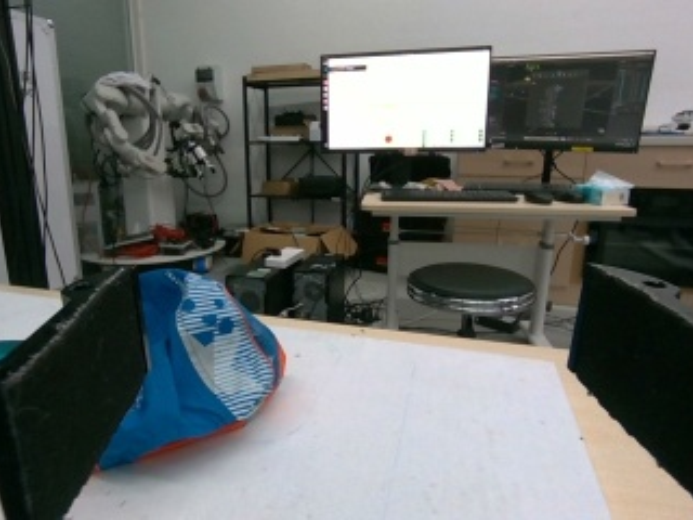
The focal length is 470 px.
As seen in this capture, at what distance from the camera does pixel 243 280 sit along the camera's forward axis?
1720 millimetres

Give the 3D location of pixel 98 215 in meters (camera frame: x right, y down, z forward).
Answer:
(-1.605, -0.287, 2.904)

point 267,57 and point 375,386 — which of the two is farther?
point 267,57

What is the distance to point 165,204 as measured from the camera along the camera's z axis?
10.712ft

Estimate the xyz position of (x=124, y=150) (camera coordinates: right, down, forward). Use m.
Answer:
(-1.348, -0.663, 2.737)

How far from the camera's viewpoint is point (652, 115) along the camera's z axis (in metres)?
2.795

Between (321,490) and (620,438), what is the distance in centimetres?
24.0

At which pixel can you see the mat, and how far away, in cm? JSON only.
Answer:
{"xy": [412, 432], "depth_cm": 35.1}

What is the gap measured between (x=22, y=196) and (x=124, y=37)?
9.747ft

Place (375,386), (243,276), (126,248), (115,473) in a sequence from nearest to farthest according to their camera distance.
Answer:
(115,473) → (375,386) → (243,276) → (126,248)

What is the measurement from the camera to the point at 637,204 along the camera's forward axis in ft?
7.842

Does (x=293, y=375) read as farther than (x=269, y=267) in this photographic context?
No

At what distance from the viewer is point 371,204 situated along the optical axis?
4.969ft

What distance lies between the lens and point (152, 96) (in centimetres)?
301.5

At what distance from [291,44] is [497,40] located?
1.389 metres

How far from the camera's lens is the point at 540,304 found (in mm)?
1919

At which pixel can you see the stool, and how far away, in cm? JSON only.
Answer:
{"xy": [471, 287], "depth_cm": 120.0}

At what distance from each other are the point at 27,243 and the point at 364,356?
1.354 meters

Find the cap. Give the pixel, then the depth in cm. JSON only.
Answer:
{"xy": [195, 358], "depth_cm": 31.8}

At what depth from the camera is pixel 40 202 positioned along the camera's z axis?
1393 millimetres
